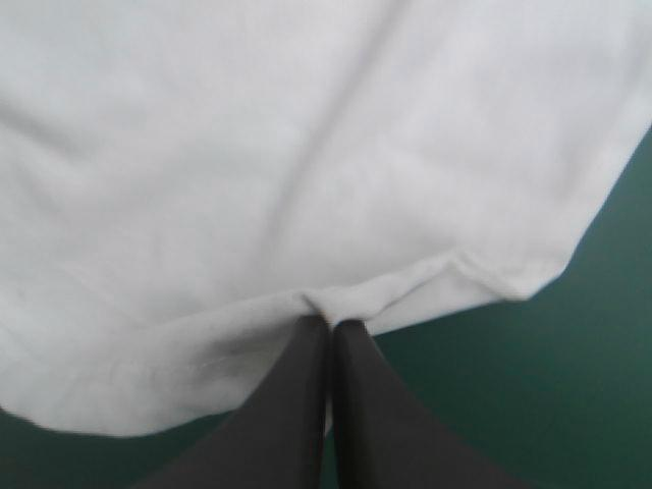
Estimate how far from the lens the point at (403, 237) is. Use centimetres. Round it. about 16 centimetres
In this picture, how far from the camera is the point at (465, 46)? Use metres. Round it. about 0.15 metres
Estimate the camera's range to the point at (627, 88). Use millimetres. about 150 millimetres
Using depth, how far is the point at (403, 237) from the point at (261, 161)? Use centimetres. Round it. about 5 centimetres
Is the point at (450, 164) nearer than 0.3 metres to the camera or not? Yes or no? yes
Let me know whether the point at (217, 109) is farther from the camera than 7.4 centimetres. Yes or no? yes
